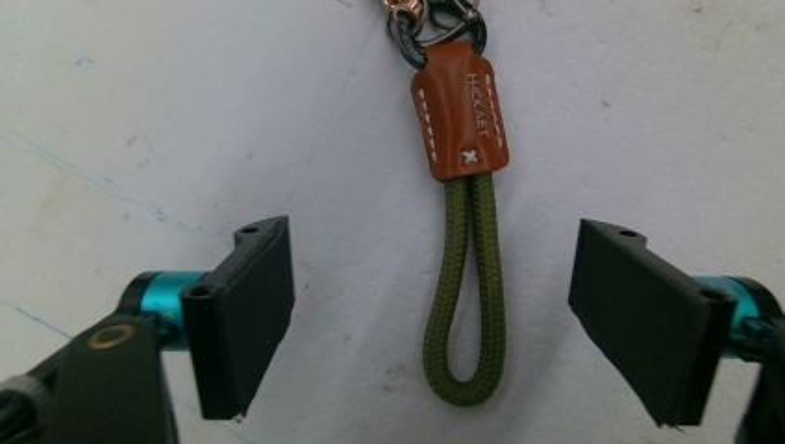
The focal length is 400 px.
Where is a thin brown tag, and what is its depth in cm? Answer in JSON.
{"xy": [454, 86], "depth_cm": 11.2}
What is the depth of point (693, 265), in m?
0.117
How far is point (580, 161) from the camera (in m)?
0.121
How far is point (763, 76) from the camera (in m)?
0.115
